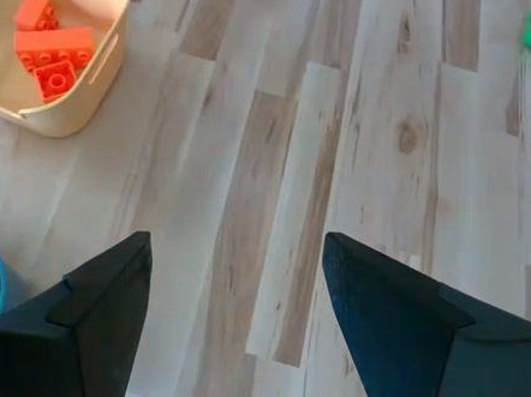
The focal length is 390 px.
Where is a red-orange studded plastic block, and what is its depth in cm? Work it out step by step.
Pixel: (45, 48)
Endpoints: (53, 30), (55, 62)
Size in pixels = √((55 - 53)² + (62 - 30)²) = 32 px
Physical size ≈ 2.7 cm
Distance = focal length × physical size / size in pixels = 390 × 2.7 / 32 = 32.9 cm
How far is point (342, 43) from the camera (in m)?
0.401
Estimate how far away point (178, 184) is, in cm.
33.9
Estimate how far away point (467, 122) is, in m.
0.383
